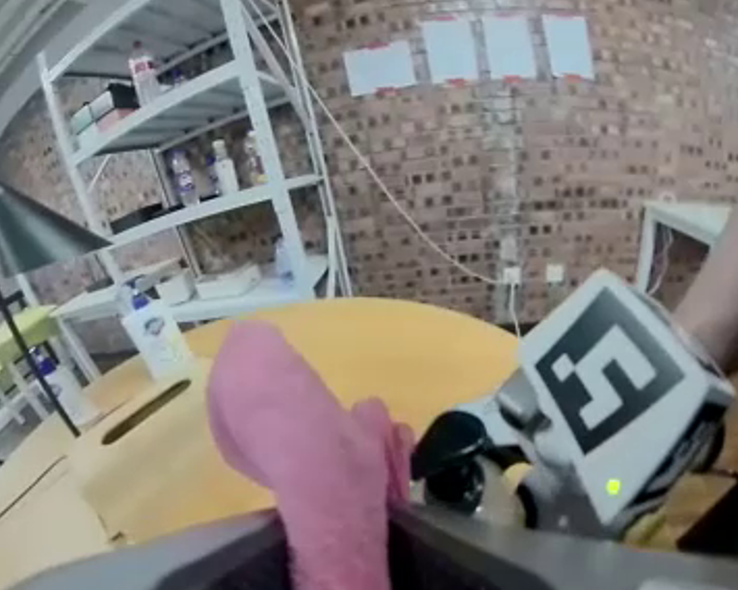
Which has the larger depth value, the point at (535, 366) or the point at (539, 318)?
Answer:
point at (539, 318)
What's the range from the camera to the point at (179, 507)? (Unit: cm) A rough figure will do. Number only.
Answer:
25
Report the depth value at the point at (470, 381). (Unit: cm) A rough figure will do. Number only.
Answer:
39
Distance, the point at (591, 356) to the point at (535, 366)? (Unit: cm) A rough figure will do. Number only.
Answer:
3
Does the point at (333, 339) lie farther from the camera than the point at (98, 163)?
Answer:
nope
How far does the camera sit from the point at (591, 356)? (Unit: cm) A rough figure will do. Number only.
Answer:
11
